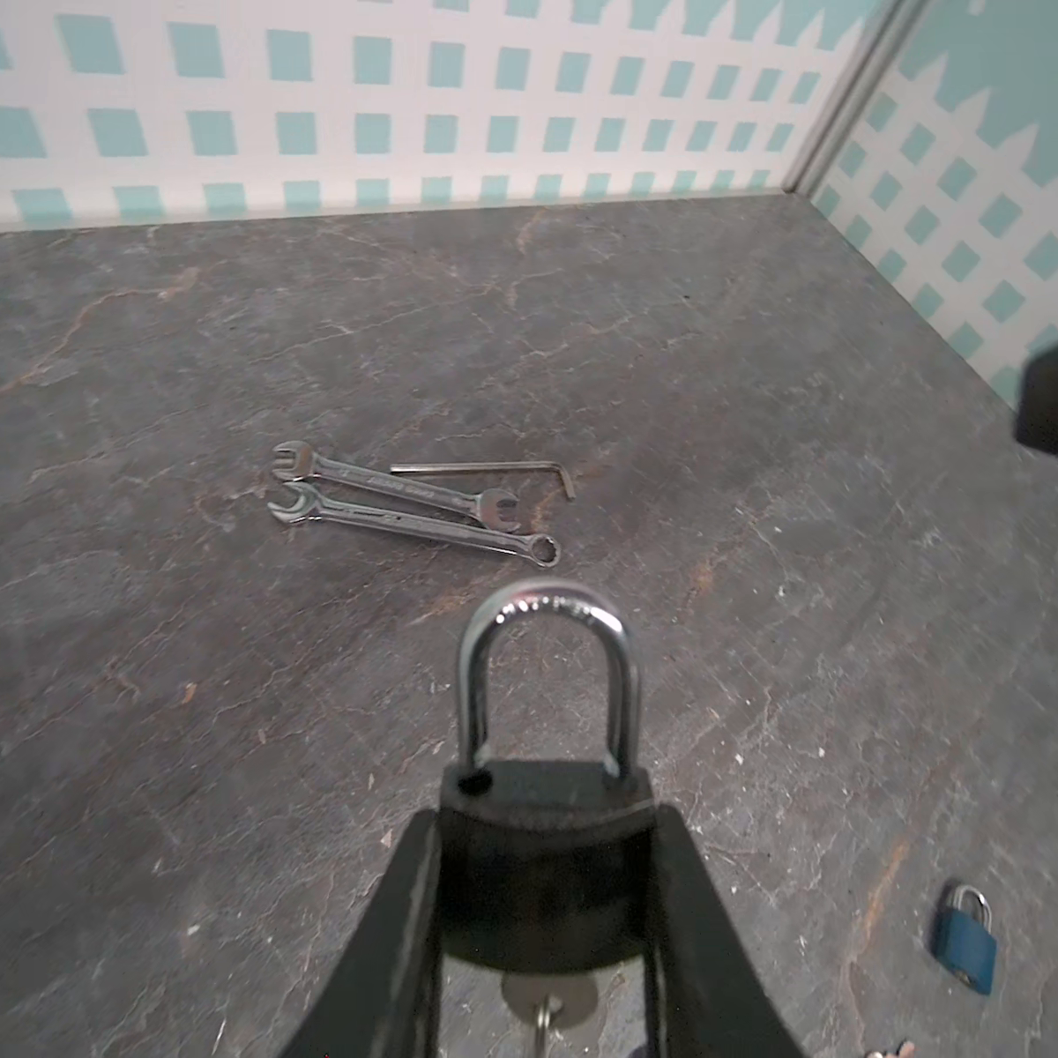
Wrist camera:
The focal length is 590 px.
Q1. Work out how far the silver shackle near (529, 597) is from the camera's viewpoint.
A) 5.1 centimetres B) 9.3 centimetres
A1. B)

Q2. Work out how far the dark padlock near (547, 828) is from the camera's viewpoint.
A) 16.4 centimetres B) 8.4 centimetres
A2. B)

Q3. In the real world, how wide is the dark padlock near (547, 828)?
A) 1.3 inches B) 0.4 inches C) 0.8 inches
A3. A)

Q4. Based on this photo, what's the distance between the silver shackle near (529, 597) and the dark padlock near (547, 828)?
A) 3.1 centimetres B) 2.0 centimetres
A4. A)

